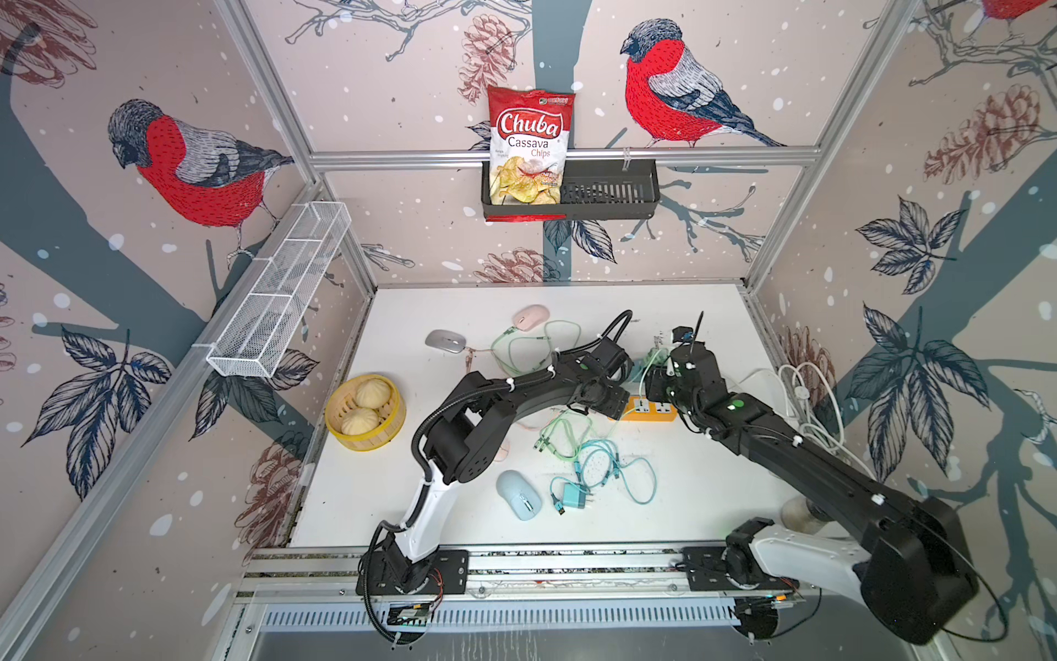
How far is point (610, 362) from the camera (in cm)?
76.7
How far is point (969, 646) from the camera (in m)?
0.69
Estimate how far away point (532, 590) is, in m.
0.73
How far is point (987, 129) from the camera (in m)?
0.59
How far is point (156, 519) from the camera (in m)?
0.59
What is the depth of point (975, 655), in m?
0.67
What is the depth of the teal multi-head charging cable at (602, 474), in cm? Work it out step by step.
True span: about 22.8 cm
Edges: (550, 481), (653, 467)
Span in the image = sqrt((653 - 550)^2 + (481 - 467)^2) = 104 px
Focal length: about 400 px
Distance = focal length * true span / span in the image = 400 * 22.8 / 104 = 87.7 cm
